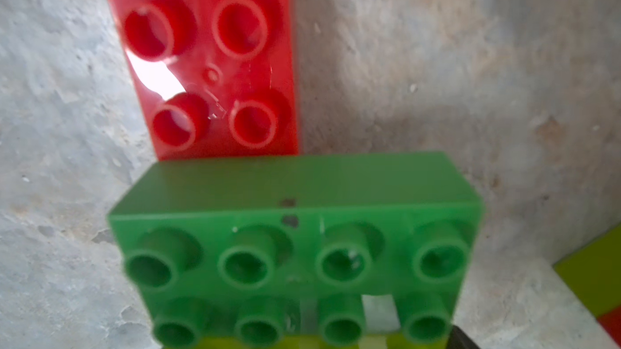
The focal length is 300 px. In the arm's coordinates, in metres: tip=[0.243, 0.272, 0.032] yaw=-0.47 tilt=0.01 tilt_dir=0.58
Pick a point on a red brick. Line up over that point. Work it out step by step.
Red brick: at (215, 71)
Going straight down, the gripper lands at: (318, 286)
Gap right in the image ≈ -0.022 m
Gap up in the image ≈ 0.078 m
Image right, in the arm's axes = (cos(yaw), sin(yaw)) = (cos(-0.47), sin(-0.47)) = (0.892, -0.453)
Image up, in the arm's axes = (-sin(yaw), cos(yaw)) = (0.453, 0.892)
Move = gap right * image right + gap up * image up = -0.022 * (0.892, -0.453) + 0.078 * (0.453, 0.892) = (0.016, 0.080) m
Goal = tip + move = (0.243, 0.272) + (0.016, 0.080) = (0.259, 0.352) m
Distance to move = sqrt(0.016^2 + 0.080^2) = 0.082 m
Lined up to begin with (within 0.02 m)? 0.082 >= 0.02, so no
